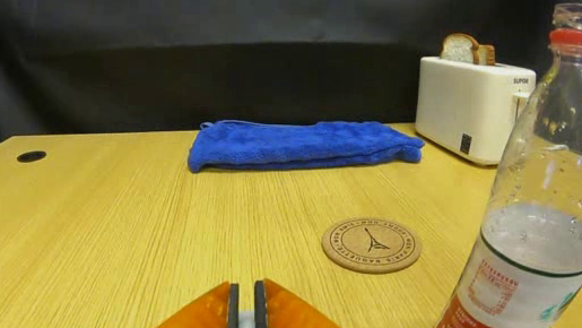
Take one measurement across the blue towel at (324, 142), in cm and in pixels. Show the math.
True size ≈ 34.3 cm
Opposite edges: (191, 147), (420, 139)
Size in pixels = sqrt((420 - 191)^2 + (147 - 139)^2) = 229 px
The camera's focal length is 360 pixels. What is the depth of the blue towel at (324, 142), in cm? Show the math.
Depth = focal length * true size / size in pixels = 360 * 34.3 / 229 = 53.9 cm
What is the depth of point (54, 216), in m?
0.348
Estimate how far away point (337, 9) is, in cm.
59.8
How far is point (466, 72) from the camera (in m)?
0.440
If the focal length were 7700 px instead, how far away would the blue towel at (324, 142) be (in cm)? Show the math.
Depth = focal length * true size / size in pixels = 7700 * 34.3 / 229 = 1153.3 cm
